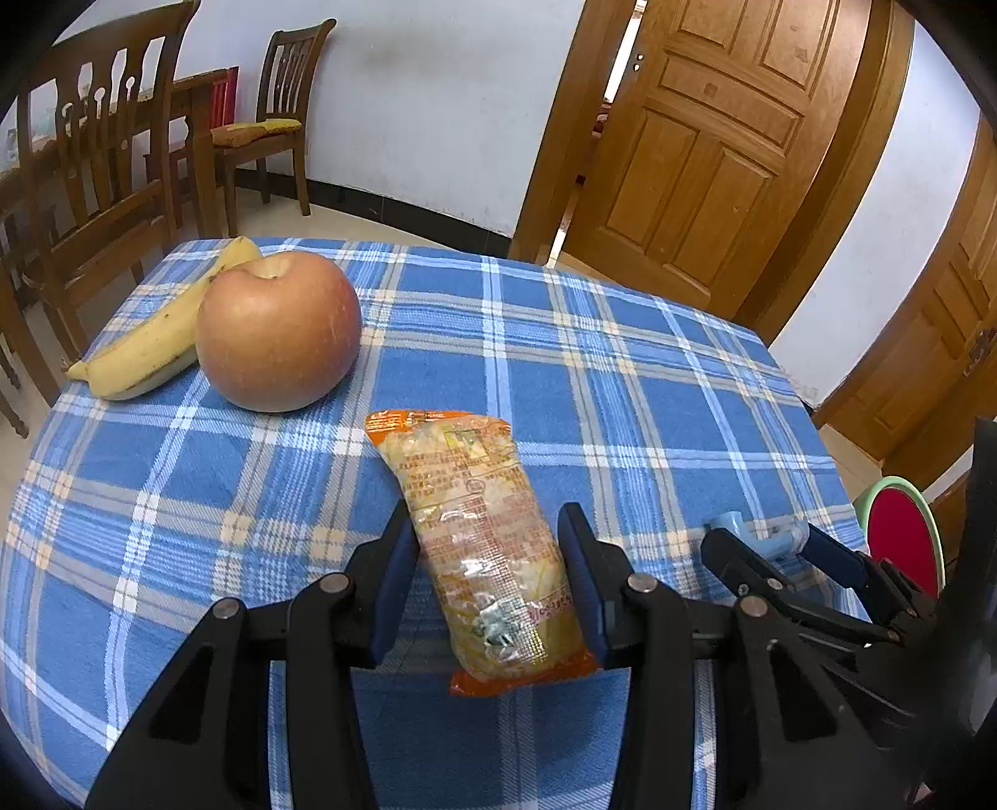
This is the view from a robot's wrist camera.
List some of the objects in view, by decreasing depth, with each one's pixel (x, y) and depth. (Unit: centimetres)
1. yellow seat cushion: [235, 134]; 86.8 cm
2. red apple: [276, 333]; 11.7 cm

